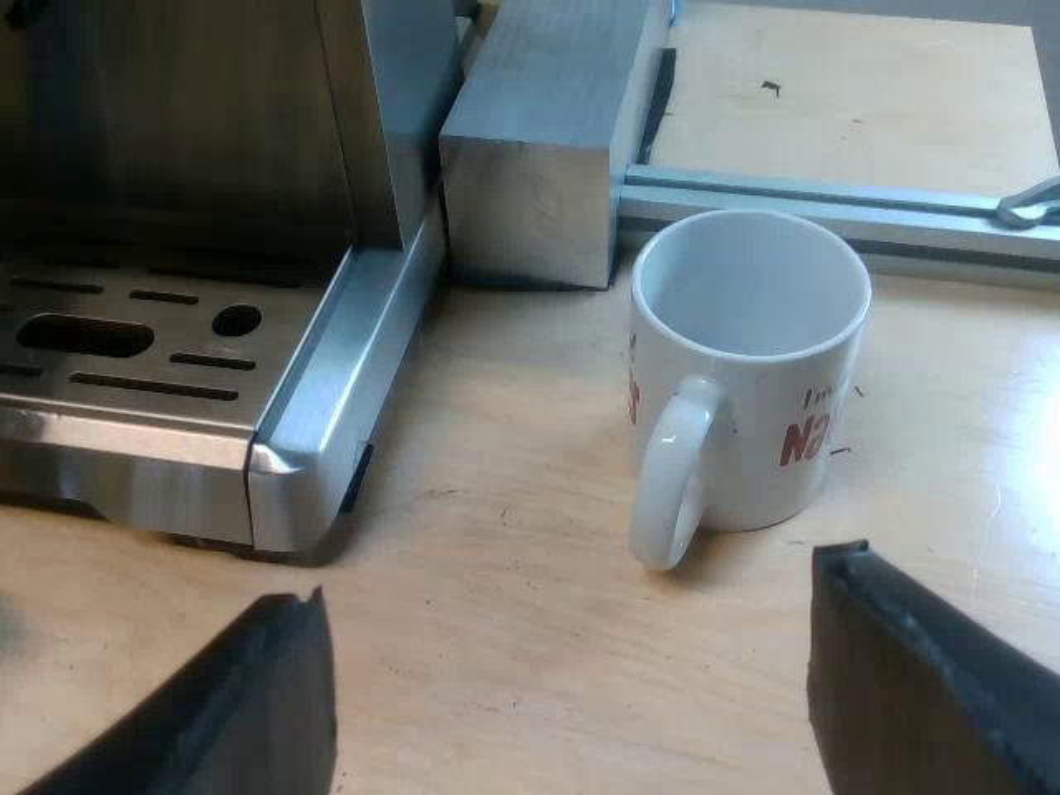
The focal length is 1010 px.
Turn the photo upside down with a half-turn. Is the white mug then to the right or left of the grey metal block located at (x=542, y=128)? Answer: left
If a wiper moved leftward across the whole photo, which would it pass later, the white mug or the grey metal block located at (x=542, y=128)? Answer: the grey metal block
